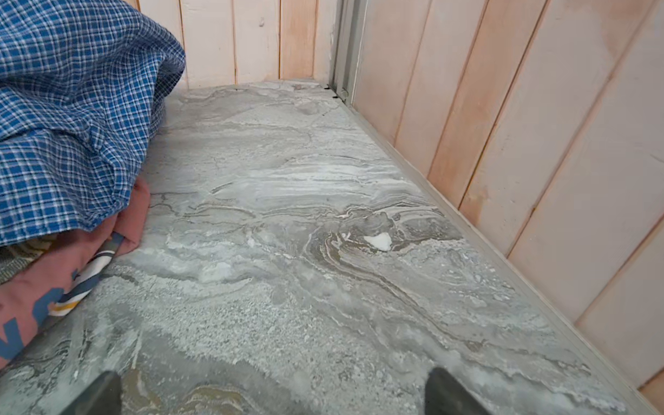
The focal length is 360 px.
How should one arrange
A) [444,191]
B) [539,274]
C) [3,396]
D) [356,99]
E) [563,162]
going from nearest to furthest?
1. [3,396]
2. [563,162]
3. [539,274]
4. [444,191]
5. [356,99]

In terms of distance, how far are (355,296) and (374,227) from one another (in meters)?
0.07

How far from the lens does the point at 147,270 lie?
24.6 cm

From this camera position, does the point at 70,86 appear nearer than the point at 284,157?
Yes

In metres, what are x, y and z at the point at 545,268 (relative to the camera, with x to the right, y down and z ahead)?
(0.177, 0.047, 0.348)

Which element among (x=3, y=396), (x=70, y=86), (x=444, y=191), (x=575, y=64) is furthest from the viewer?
(x=444, y=191)

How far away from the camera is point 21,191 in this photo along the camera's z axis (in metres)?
0.15

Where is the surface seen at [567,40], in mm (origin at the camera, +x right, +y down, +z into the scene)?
(172, -118, 296)

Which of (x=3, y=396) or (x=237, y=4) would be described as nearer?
(x=3, y=396)

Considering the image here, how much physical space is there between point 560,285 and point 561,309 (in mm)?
19

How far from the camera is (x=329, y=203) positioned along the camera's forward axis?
0.33 m

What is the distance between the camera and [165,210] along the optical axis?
0.29m

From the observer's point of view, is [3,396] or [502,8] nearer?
[3,396]

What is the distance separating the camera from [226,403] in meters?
0.20

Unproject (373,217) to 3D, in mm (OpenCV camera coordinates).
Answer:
(32, 7, 320)

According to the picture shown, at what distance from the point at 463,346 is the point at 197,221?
0.21 metres

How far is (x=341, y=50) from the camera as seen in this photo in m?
0.53

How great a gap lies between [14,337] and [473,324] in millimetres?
269

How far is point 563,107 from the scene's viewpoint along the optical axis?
1.015 feet

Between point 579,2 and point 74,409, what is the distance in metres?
0.36

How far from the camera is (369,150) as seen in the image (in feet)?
1.31

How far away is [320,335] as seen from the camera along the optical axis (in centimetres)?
23.4

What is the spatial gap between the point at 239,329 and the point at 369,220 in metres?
0.14
